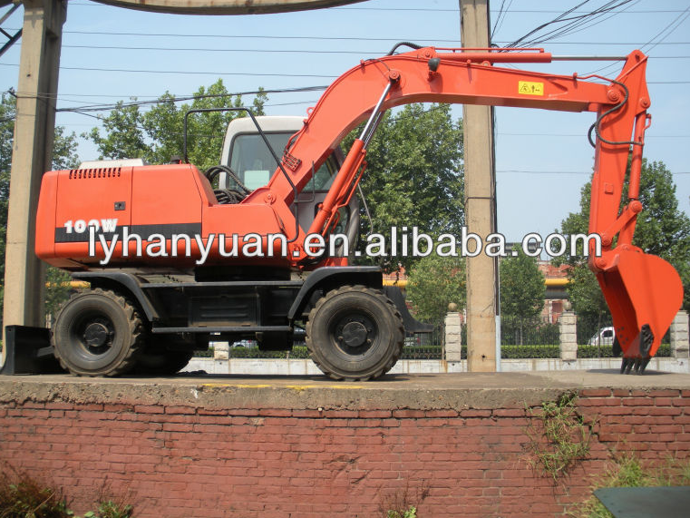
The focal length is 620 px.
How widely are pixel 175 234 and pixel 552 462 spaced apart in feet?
14.6

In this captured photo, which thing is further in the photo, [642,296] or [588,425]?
[642,296]

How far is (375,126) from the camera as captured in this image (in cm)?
718

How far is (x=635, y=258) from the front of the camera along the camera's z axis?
6526 mm

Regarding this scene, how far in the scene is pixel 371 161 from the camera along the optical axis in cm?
2918

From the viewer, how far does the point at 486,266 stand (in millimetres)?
10878

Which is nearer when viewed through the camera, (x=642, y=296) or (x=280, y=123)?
(x=642, y=296)

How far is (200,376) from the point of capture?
7.74m

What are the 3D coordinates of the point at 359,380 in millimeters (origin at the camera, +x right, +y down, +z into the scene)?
(148, 1240, 6327)

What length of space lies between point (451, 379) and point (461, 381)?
0.34 metres

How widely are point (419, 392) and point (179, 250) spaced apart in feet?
10.5

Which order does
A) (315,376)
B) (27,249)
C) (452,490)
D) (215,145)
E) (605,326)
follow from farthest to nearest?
(605,326)
(215,145)
(27,249)
(315,376)
(452,490)

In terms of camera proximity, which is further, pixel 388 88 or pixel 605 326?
pixel 605 326

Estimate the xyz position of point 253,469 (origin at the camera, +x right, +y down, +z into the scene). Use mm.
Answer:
(-780, 1791, 5282)

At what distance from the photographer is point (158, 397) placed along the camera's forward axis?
218 inches

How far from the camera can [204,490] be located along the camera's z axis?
17.5 ft

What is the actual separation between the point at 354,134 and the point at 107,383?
66.2 feet

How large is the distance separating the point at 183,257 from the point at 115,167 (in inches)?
53.1

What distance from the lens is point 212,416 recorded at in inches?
214

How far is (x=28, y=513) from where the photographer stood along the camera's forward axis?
5.25 metres

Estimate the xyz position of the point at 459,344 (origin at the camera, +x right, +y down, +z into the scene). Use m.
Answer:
(4.04, 3.01, 21.93)

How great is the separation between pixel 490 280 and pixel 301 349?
50.0ft

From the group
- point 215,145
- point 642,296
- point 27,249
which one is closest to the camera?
point 642,296
